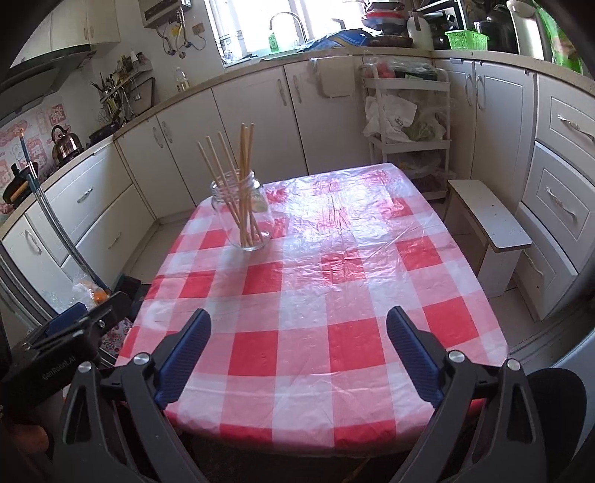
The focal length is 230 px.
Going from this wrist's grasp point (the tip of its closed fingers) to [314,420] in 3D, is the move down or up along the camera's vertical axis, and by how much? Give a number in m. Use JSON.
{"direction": "down", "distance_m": 0.117}

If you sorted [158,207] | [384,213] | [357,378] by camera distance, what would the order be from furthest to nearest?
1. [158,207]
2. [384,213]
3. [357,378]

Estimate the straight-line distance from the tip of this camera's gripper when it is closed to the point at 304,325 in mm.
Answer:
130

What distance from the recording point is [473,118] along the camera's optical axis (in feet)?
1.98

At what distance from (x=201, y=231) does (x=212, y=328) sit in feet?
0.80

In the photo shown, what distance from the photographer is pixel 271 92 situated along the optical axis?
89.6 centimetres

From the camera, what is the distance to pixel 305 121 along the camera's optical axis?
988mm

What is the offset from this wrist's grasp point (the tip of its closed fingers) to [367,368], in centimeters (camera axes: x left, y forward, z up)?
(-6.5, 6.4, -7.9)

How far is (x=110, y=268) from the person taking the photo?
3.158 feet

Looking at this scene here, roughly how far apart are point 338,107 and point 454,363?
3.668ft

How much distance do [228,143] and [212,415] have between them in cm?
119.5

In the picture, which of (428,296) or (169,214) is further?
(169,214)

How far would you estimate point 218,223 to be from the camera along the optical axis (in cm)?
45.4

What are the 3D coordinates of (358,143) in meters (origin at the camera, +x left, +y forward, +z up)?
(-0.295, 1.035, 0.526)

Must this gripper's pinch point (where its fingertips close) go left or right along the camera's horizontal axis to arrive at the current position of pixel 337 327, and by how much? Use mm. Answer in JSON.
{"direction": "right", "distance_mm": 41}

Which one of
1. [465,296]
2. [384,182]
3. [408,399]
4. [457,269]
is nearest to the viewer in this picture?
[408,399]

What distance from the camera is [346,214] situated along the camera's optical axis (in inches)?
15.20

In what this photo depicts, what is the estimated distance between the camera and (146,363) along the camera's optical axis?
0.06 metres

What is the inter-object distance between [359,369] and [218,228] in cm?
36.4

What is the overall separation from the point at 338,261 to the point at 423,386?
24.6cm

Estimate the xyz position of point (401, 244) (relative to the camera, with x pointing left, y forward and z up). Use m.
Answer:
(-0.147, 0.307, 0.007)

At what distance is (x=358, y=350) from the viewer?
212 millimetres

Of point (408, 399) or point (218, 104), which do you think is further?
point (218, 104)

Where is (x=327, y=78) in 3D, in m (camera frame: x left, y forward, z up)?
(-0.114, 0.744, 0.702)

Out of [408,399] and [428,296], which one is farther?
[428,296]

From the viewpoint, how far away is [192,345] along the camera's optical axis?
9.1 centimetres

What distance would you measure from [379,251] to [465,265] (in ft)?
0.41
